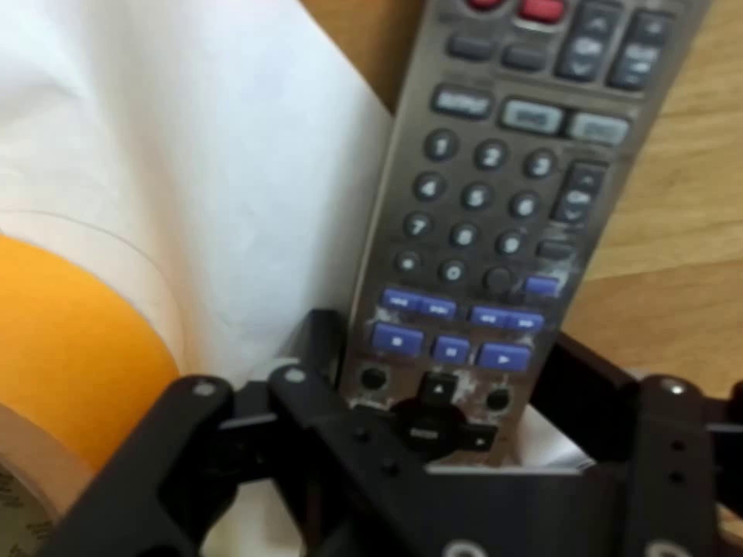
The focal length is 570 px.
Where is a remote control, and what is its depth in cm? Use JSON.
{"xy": [541, 76], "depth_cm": 10.8}
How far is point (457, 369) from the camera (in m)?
0.140
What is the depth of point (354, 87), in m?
0.126
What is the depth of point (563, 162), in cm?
11.5
